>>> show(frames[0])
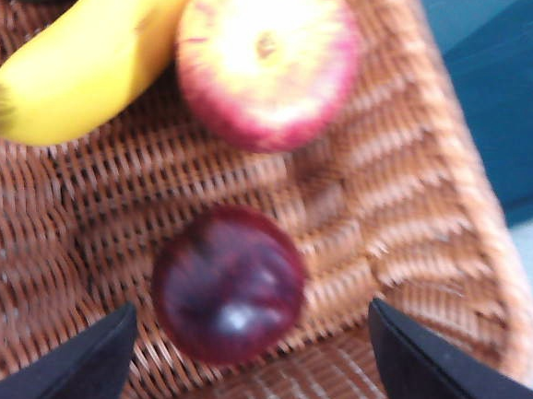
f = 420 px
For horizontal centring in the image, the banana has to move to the right.
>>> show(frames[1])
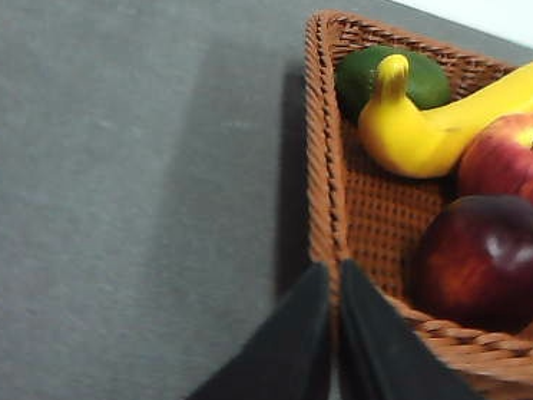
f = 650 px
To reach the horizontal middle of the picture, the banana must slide left.
